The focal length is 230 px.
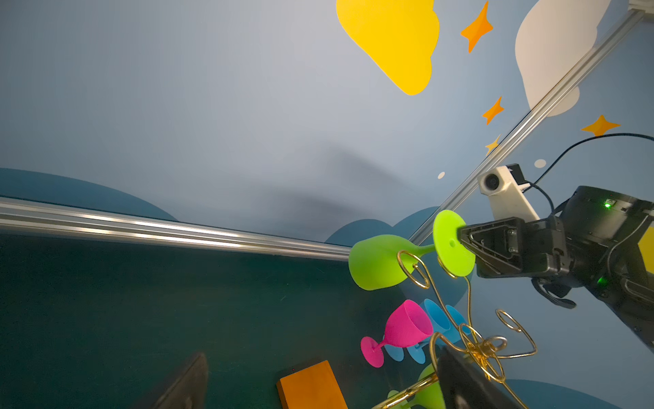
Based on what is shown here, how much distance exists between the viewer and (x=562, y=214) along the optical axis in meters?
0.30

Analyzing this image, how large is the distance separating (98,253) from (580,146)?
3.736 ft

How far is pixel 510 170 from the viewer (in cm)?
31.2

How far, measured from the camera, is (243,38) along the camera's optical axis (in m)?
0.31

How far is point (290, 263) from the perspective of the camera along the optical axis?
65.5 cm

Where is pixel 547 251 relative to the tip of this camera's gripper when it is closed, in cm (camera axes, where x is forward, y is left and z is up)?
(16.3, -25.3, 2.7)

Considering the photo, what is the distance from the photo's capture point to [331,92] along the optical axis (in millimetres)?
406

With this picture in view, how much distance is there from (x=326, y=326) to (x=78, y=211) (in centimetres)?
51.1

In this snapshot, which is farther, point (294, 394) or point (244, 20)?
point (294, 394)

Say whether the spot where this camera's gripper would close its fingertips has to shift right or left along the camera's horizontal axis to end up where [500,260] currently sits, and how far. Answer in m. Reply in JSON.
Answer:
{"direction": "right", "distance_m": 0.218}

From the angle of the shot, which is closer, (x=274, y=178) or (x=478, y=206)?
(x=274, y=178)

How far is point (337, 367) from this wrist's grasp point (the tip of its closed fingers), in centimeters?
48.0

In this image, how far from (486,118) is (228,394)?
836mm

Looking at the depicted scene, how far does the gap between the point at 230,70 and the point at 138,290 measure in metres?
0.37

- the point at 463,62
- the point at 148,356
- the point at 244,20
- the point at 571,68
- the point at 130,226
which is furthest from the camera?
the point at 571,68

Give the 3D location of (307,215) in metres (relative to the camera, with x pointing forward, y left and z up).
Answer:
(0.598, 0.039, 0.028)

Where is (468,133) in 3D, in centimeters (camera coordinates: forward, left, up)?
(64.0, -40.9, 24.4)

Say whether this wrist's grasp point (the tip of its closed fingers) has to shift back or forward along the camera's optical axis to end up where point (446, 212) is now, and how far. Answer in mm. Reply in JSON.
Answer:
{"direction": "forward", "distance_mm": 186}

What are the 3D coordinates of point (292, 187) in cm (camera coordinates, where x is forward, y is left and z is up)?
(51.8, 6.8, 8.3)

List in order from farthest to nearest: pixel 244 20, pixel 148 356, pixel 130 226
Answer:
pixel 130 226, pixel 148 356, pixel 244 20

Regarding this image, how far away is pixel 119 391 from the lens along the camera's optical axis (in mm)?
304

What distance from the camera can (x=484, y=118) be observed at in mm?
625

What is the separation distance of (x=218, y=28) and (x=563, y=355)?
3.281 ft

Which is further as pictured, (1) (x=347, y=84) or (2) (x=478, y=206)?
(2) (x=478, y=206)

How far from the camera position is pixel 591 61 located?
611mm

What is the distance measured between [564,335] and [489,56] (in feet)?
2.24

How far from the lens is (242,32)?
30.5cm
